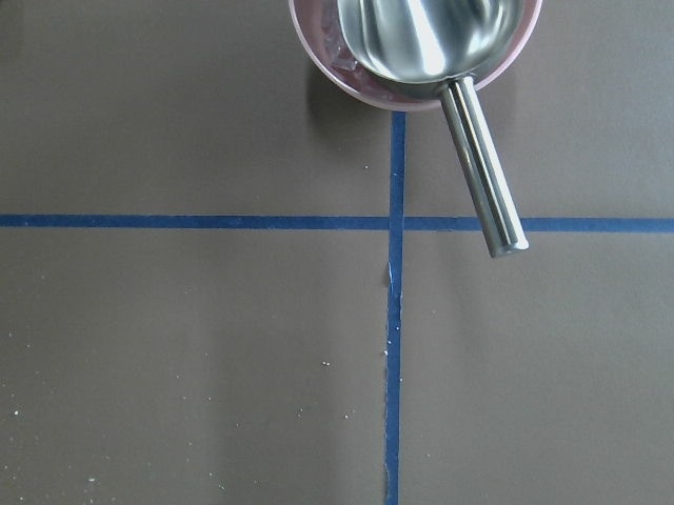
Q: Is the point at (569, 77) more than 24 centimetres from where the picture was taken?
A: Yes
Q: Is the point at (159, 471) more than 70 centimetres from where the picture was taken?
A: No
Q: Is the metal scoop seen at (421, 42) more than 50 centimetres from where the picture was taken?
A: No
